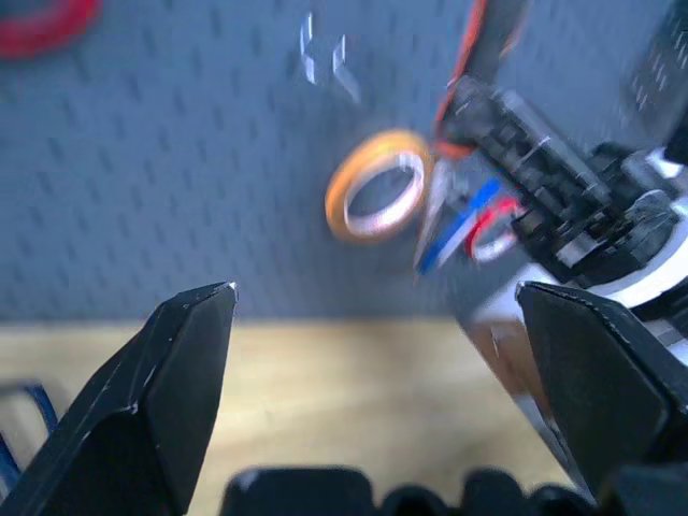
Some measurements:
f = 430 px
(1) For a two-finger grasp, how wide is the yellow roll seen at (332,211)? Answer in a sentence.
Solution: In reality, the yellow roll seen at (332,211) is 11.6 centimeters wide.
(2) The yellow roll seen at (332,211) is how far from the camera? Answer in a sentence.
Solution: The camera is separated from the yellow roll seen at (332,211) by 36.2 centimeters.
